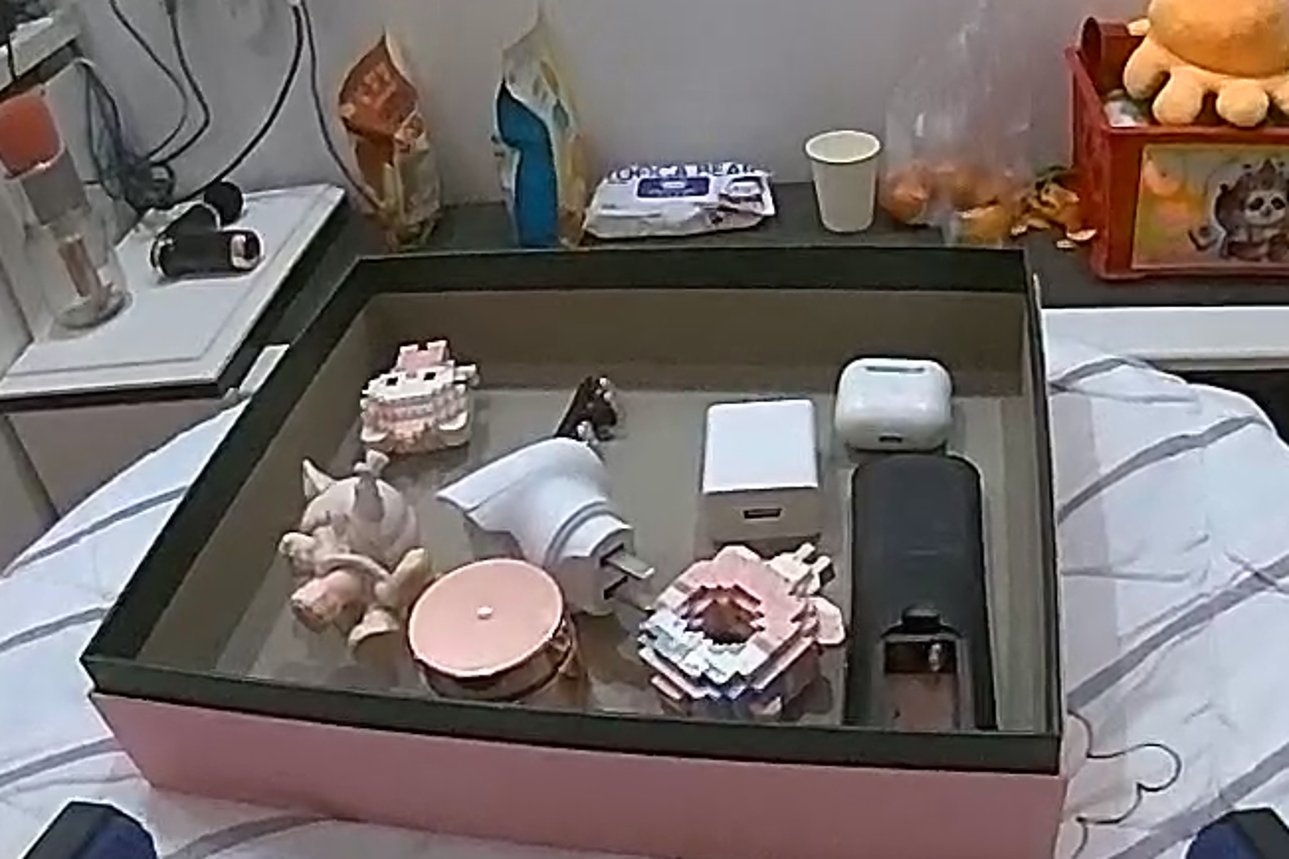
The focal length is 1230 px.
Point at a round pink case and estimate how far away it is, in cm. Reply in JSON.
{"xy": [494, 628], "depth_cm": 33.2}
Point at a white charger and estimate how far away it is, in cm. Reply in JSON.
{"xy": [761, 466], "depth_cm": 41.6}
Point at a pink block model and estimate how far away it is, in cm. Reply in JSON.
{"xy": [737, 634], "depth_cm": 36.6}
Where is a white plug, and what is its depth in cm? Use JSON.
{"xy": [533, 515], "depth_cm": 37.5}
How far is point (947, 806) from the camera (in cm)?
29.2
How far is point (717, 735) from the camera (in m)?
0.29
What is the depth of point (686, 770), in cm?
30.2
